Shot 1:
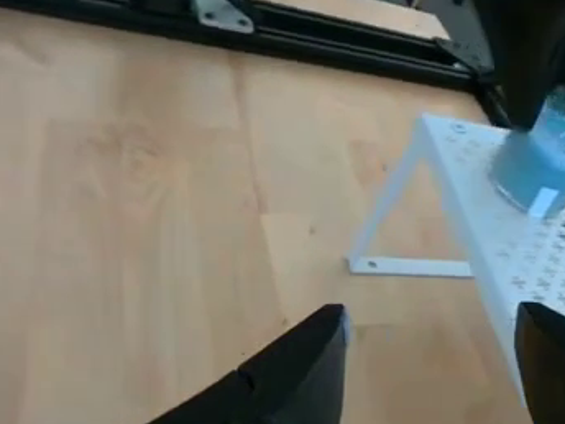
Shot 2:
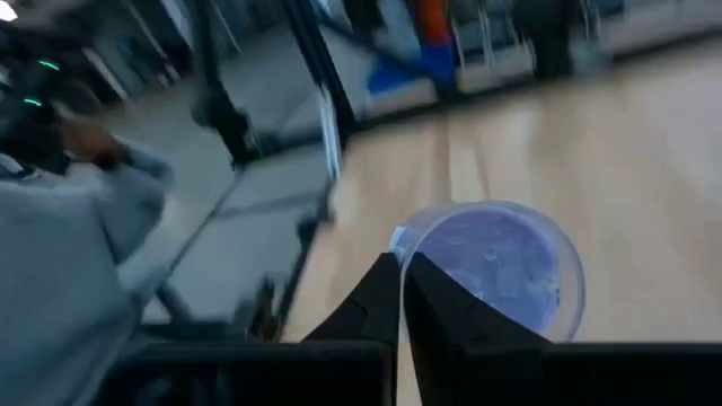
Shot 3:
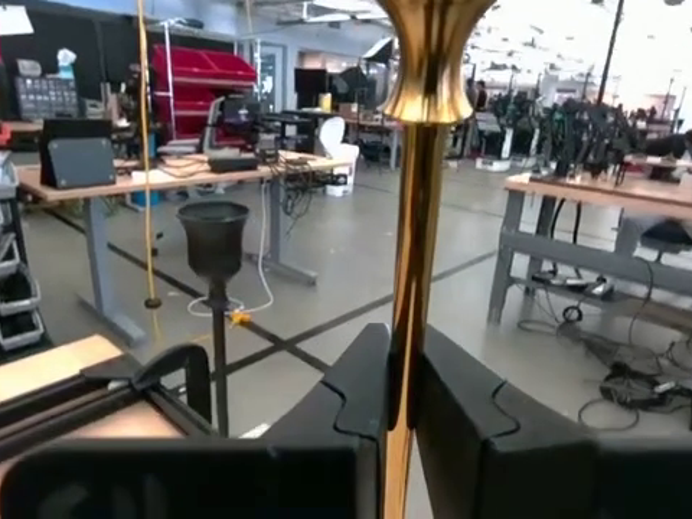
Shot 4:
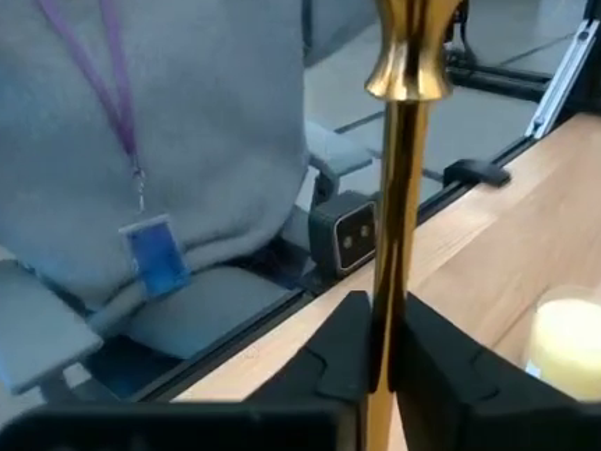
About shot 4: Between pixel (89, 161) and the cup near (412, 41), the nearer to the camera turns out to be the cup near (412, 41).
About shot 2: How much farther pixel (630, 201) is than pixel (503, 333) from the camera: 11.6 inches.
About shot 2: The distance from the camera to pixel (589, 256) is 12.9 inches.
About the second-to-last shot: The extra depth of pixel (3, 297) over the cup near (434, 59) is 69.1 inches.
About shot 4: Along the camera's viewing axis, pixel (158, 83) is 14.7 inches out.
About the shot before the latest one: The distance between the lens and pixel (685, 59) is 148.8 inches.
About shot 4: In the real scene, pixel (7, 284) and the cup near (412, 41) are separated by 16.4 inches, point to point.
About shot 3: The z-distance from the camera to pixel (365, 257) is 139.7 inches.
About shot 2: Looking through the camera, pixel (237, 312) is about 14.4 inches away.
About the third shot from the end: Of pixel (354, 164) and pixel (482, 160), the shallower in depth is pixel (482, 160).
